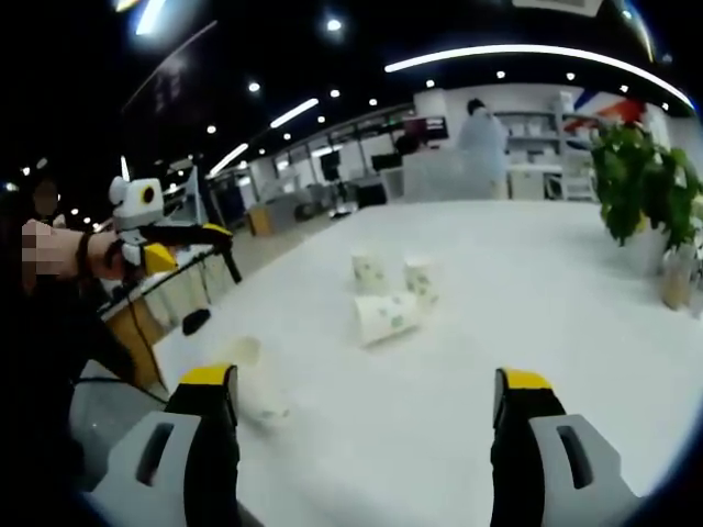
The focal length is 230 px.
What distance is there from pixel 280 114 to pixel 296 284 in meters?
4.836

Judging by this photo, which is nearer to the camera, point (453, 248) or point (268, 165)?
point (453, 248)

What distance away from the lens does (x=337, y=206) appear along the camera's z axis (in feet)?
17.533

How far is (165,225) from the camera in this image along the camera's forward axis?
0.788 ft

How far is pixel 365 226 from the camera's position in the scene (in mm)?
919

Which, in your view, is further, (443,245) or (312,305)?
(443,245)

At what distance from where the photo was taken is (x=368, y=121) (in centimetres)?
483.6

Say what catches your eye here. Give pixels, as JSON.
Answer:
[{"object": "small brownish container", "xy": [676, 275]}, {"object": "potted green plant", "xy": [643, 181]}]

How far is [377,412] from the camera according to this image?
216mm

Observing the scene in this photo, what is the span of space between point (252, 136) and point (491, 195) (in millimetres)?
5380

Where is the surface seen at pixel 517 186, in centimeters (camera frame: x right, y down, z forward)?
(173.1, -90.8, 208.6)

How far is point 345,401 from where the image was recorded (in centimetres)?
23.7

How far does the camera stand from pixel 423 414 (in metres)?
0.200

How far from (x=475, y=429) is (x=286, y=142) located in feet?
20.503

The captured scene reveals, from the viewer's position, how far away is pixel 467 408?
0.189 meters

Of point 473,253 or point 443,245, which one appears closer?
point 473,253

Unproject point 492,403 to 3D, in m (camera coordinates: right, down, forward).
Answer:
(0.133, 0.141, 0.184)

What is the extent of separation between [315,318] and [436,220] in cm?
58.2
